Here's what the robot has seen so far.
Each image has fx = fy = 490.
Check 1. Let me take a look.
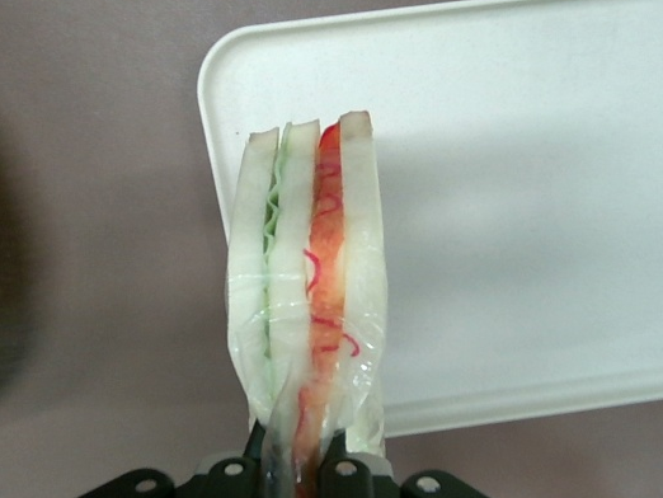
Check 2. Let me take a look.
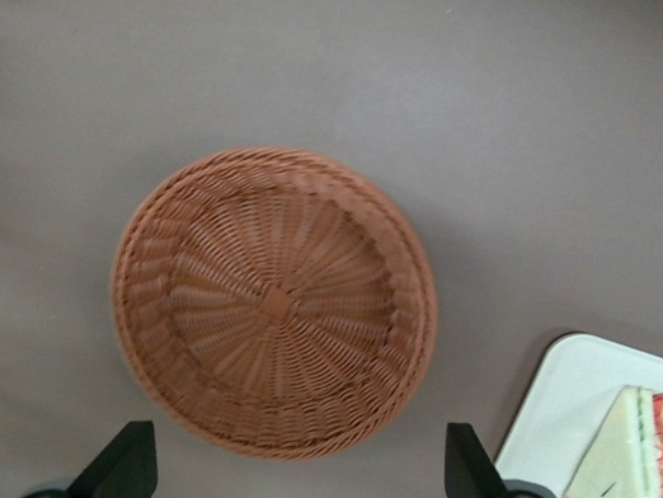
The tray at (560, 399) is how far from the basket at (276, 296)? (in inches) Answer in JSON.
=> {"estimate_in": 12.0}
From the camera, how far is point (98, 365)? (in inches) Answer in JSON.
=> {"estimate_in": 20.7}
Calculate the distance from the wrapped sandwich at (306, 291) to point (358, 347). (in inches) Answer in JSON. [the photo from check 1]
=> {"estimate_in": 0.9}
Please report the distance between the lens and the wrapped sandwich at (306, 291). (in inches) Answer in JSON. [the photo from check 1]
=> {"estimate_in": 5.9}
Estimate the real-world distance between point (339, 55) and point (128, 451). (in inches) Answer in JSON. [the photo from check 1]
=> {"estimate_in": 11.9}
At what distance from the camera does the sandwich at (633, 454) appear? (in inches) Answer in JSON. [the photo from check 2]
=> {"estimate_in": 17.2}
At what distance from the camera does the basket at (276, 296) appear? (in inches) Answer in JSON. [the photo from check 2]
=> {"estimate_in": 18.8}
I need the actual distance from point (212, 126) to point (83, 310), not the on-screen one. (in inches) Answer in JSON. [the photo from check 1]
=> {"estimate_in": 5.7}
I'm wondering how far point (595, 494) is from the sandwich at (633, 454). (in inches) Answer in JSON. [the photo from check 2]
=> {"estimate_in": 2.7}
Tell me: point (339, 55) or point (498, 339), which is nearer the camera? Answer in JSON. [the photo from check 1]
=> {"estimate": "point (339, 55)"}
